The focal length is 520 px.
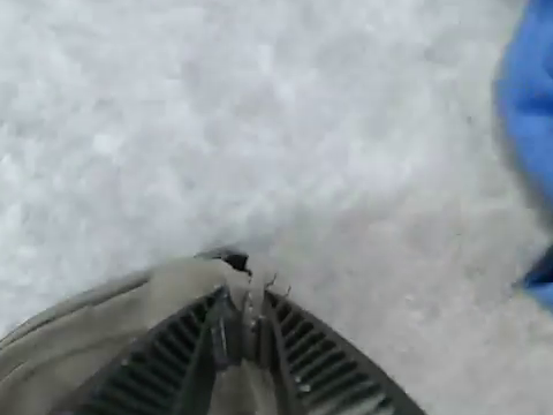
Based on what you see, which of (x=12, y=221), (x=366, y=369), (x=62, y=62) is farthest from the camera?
(x=12, y=221)

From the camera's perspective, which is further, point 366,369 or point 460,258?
point 460,258

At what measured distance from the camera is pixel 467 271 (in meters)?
0.197

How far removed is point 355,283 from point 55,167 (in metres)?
0.116

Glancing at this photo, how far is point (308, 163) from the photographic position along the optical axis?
0.581ft

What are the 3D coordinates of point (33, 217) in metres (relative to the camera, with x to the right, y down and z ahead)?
(-0.087, 0.004, 0.187)

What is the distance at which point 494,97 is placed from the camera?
0.167 meters

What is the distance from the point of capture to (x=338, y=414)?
86 mm

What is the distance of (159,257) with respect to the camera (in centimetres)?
19.5

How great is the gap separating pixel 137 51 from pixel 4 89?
4.6 cm

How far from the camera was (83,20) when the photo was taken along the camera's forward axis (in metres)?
0.155

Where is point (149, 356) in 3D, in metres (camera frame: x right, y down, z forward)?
(-0.024, 0.028, 0.099)

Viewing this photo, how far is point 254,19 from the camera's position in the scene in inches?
6.13

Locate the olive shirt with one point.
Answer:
[52,351]

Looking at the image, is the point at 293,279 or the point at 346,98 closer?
the point at 346,98

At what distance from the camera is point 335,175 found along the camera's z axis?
17.9 cm

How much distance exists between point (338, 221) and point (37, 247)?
4.38 inches
